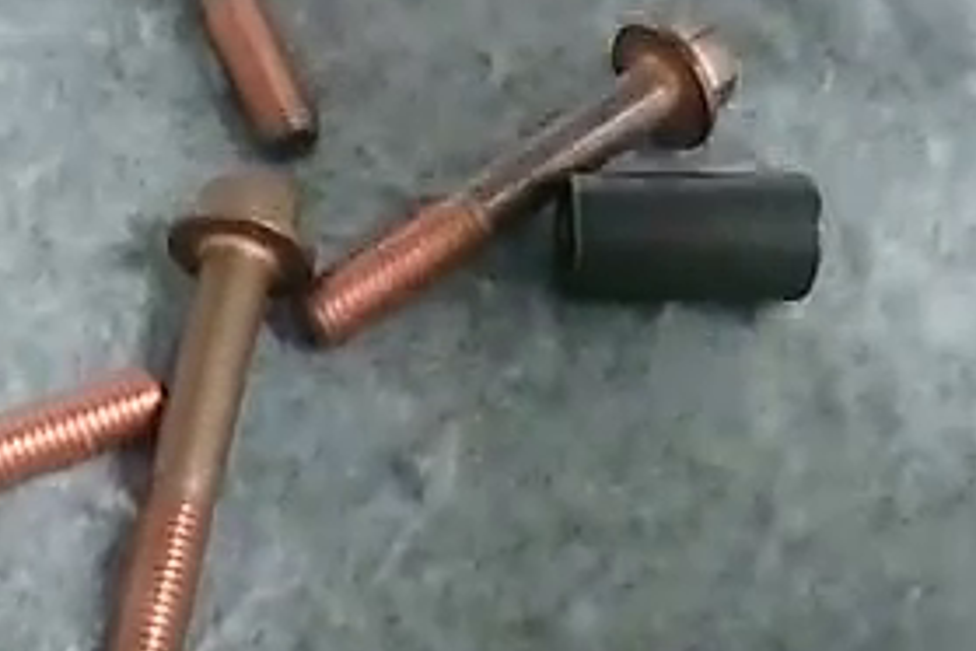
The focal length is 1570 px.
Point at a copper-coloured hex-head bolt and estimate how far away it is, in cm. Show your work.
Position in the image: (676, 75)
Edges: (356, 335), (718, 38)
Apparent size = √((718 − 356)² + (335 − 38)²) = 468 px
Real size ≈ 6.8 cm
Distance = focal length × real size ÷ apparent size = 1570 × 6.8 ÷ 468 = 22.8 cm
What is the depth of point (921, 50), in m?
0.248
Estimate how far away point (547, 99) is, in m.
0.243
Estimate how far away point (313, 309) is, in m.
0.216
